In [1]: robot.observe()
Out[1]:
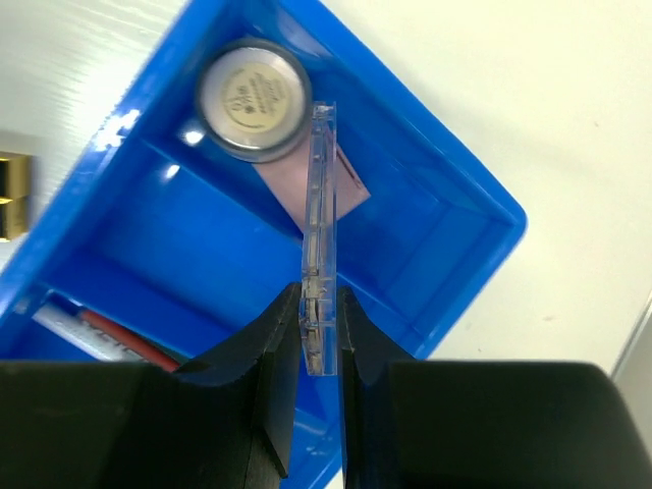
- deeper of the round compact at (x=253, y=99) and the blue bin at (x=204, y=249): the blue bin
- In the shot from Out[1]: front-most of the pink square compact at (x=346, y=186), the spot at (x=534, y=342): the pink square compact at (x=346, y=186)
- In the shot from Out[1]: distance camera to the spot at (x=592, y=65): 30.2 cm
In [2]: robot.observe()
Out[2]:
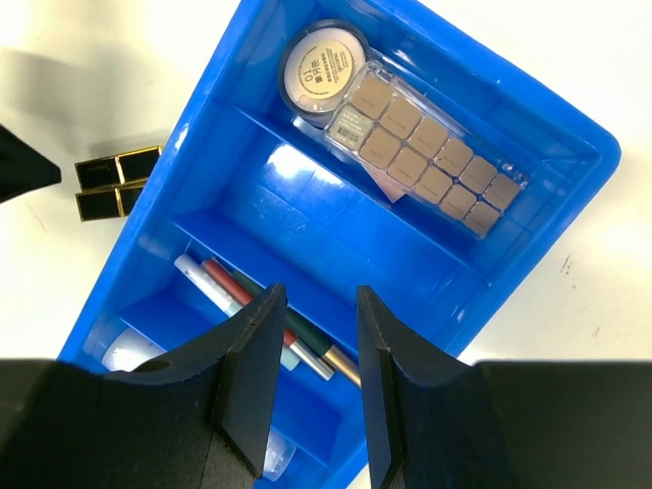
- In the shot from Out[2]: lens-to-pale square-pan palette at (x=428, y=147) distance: 23.8 cm
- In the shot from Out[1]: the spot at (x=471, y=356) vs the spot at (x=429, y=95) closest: the spot at (x=429, y=95)
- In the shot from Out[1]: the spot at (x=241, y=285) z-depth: 26.7 cm
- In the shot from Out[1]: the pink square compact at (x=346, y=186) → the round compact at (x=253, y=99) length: 7.7 cm
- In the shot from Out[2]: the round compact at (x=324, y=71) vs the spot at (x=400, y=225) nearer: the round compact at (x=324, y=71)
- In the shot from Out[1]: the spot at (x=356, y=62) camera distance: 17.6 cm
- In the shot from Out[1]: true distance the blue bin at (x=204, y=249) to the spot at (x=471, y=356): 24.3 cm
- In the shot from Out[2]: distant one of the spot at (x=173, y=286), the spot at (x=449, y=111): the spot at (x=173, y=286)
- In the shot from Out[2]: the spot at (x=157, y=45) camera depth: 29.5 cm
